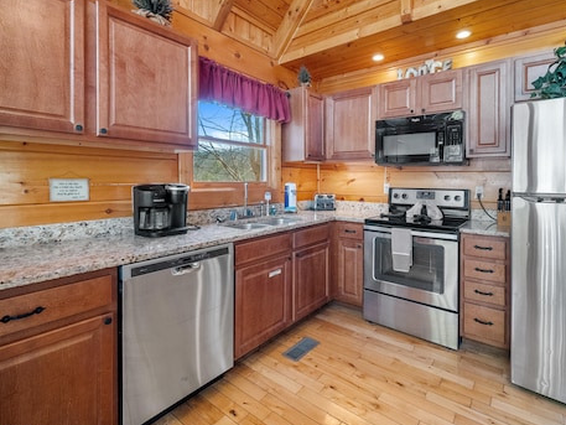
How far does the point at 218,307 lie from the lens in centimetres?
191

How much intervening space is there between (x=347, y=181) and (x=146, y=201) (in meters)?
2.32

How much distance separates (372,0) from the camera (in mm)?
2523

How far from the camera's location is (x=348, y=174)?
348 centimetres

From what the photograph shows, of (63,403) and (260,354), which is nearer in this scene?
(63,403)

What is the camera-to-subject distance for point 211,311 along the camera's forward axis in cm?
187

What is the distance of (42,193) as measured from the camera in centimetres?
184

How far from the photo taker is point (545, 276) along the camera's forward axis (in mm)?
1548

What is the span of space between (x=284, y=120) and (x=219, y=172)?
95 cm

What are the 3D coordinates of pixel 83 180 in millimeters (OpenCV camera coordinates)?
(-1225, -218, 1962)

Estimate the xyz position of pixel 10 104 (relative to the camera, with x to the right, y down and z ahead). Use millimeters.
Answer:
(-1214, -501, 1432)

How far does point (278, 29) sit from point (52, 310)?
3193 millimetres

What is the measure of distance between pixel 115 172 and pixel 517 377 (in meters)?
2.96

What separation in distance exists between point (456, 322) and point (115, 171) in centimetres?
273

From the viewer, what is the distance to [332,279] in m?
2.93

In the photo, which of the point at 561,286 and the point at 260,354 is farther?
the point at 260,354

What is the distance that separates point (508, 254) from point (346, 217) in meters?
1.37

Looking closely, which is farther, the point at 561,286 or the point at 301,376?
the point at 301,376

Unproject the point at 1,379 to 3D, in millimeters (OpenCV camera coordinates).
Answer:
(-1012, 603, 1241)

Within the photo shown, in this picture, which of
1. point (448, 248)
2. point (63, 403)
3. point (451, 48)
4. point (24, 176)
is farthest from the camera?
point (451, 48)

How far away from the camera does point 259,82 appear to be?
2.84 meters

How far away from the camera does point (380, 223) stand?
2491 mm

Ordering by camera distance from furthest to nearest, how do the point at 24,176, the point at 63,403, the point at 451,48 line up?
the point at 451,48 > the point at 24,176 > the point at 63,403
